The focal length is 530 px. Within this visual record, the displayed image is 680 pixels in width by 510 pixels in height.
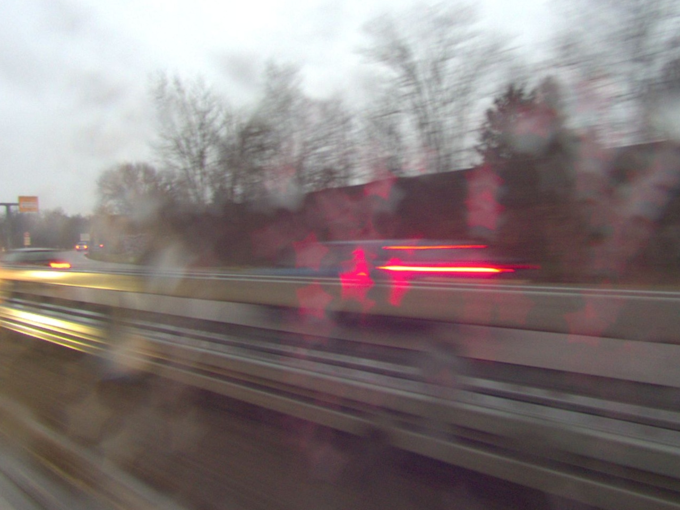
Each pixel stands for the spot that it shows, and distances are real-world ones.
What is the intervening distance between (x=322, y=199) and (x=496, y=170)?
44.2ft

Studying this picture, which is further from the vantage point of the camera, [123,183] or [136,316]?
[123,183]

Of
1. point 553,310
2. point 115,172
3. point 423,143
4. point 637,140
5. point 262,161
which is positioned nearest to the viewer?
point 553,310

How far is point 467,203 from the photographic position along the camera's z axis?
28659 millimetres

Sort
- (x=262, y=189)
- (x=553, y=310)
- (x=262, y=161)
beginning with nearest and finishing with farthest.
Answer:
(x=553, y=310)
(x=262, y=161)
(x=262, y=189)

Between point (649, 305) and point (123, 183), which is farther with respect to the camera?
point (123, 183)

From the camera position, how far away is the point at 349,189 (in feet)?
107

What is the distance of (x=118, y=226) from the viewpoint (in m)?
65.9

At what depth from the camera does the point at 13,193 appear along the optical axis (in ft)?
213

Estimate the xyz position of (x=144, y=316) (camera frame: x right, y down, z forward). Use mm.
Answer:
(-4160, 1271, 11398)

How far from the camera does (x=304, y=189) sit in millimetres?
31800

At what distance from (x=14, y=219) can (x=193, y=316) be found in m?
65.6

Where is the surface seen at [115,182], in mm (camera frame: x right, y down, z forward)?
(-28824, -9093, 68416)

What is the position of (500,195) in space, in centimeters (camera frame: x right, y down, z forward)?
(825, -297, 2704)

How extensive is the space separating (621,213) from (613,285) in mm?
19417

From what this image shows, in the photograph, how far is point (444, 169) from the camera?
26645mm

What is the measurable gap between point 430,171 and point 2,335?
1899 centimetres

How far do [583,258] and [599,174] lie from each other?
23716 millimetres

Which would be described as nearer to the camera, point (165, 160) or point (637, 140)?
point (637, 140)

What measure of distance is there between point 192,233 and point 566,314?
40.5 metres

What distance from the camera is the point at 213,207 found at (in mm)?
42762

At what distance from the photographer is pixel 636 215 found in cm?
2087

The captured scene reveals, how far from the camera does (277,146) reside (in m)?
33.9
